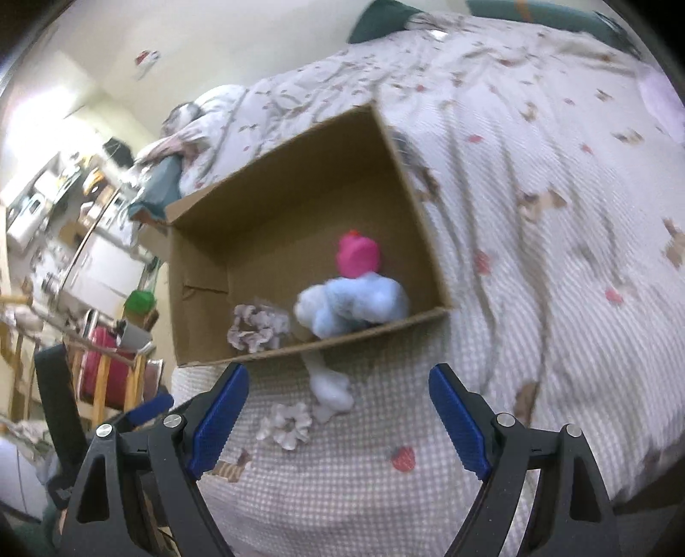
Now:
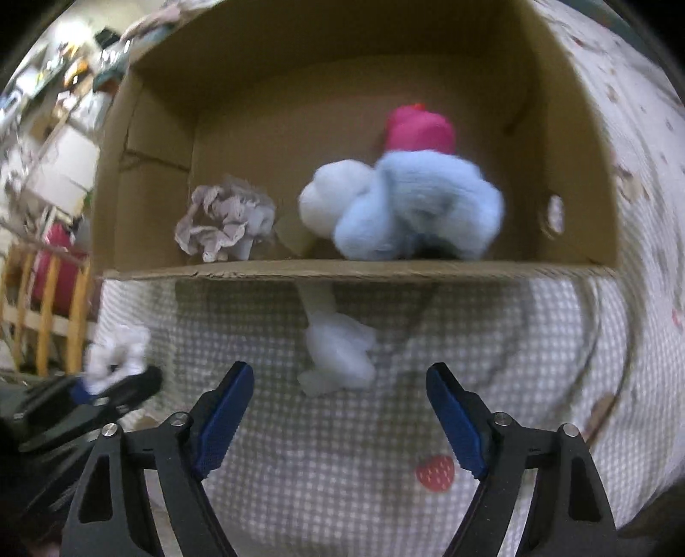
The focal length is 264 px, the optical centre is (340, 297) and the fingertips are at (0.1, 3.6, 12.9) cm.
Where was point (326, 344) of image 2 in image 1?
[322, 388]
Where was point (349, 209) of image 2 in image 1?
[316, 315]
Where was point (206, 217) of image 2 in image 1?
[246, 325]
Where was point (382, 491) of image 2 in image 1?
[371, 477]
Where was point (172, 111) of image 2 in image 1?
[208, 253]
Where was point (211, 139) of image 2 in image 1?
[237, 270]
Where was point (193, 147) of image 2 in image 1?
[227, 277]
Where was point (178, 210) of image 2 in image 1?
[227, 322]
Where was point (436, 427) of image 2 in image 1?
[395, 428]
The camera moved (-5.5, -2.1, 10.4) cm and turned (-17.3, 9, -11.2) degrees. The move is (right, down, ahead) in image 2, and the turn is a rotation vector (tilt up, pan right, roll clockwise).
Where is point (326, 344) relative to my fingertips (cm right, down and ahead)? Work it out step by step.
Same point in image 1: (322, 388)
Lens distortion: too large to triangulate
Depth ≈ 11.9 cm
Right of the camera = (x - centre x) · depth / focal length = (326 - 340) · 11.9 / 264 = -0.6 cm
Down from the camera = (y - centre y) · depth / focal length = (344 - 297) · 11.9 / 264 = 2.1 cm
From the fingertips = (right, down, depth) - fingertips = (-0.6, 2.1, 11.9) - (0.1, 3.6, 12.9) = (-0.7, -1.5, -1.0) cm
Between the fingers? maybe
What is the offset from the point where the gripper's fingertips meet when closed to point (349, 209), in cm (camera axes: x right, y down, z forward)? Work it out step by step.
Same point in image 1: (316, 315)
Lens distortion: small
With the camera's turn undone = (316, 315) rotated by (17.3, -9, 11.2) degrees = (277, 224)
Shift in x = 277 - 349 = -72 px
Pixels from centre = 277 - 340 = -63 px
Depth = (focal length · move right - pixels from centre · move ahead) / shift = (264 · (-5.5) - (-63) · 10.4) / (-72) = (-1452 - (-655.2)) / (-72) = -796.8 / (-72) = 11.1 cm
Right of the camera = (x - centre x) · depth / focal length = (349 - 340) · 11.1 / 264 = 0.4 cm
Down from the camera = (y - centre y) · depth / focal length = (209 - 297) · 11.1 / 264 = -3.7 cm
From the fingertips = (right, down, depth) - fingertips = (0.4, -3.7, 11.1) - (0.1, 3.6, 12.9) = (0.3, -7.3, -1.8) cm
Between the fingers? no
